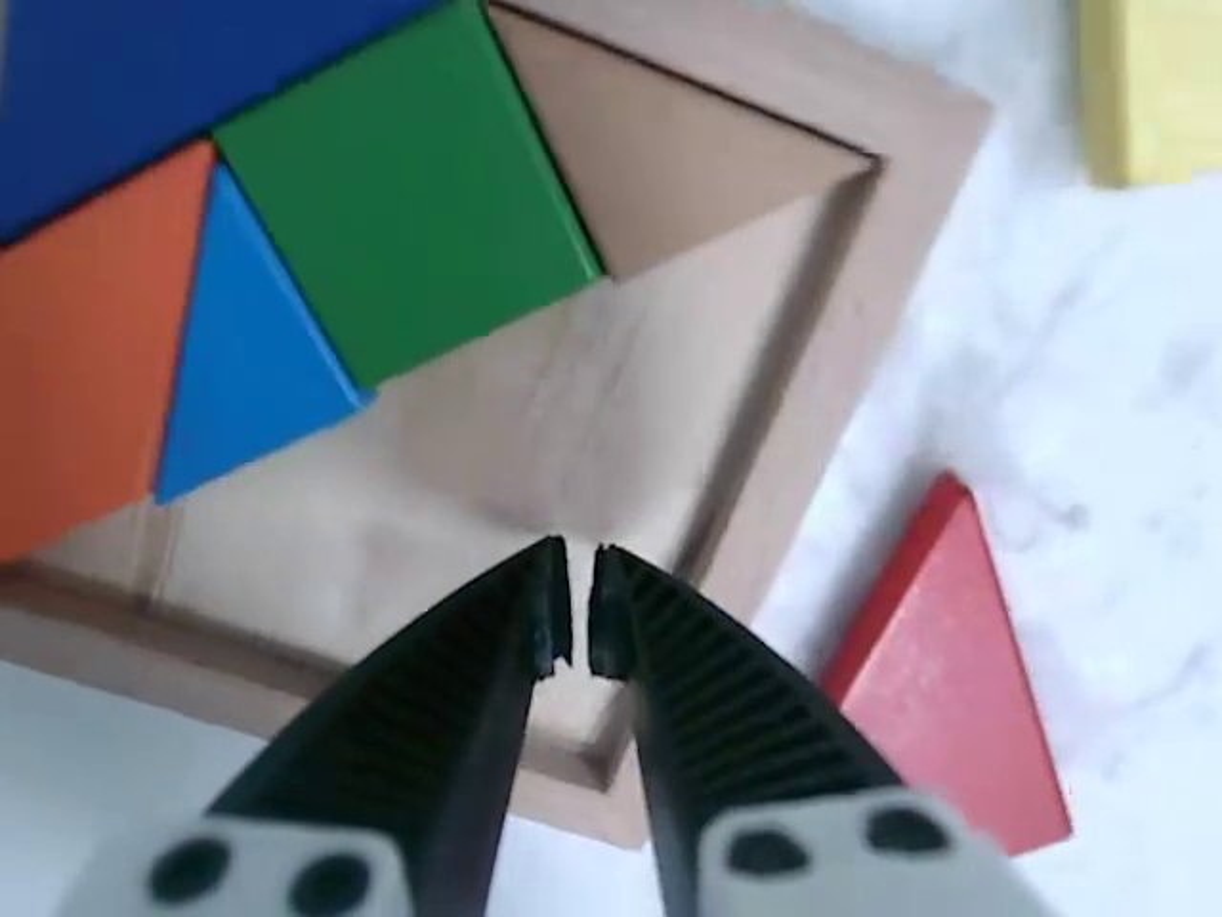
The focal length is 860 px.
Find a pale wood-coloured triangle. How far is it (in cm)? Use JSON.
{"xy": [669, 163], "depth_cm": 11.3}
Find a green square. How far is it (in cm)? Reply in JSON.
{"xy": [401, 191], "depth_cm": 11.1}
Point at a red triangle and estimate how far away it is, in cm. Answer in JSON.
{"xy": [946, 669], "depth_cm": 13.4}
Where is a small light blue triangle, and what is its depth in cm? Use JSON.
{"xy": [249, 344], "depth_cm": 11.9}
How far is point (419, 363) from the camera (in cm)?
11.8
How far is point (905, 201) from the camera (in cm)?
11.5
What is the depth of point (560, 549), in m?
0.12
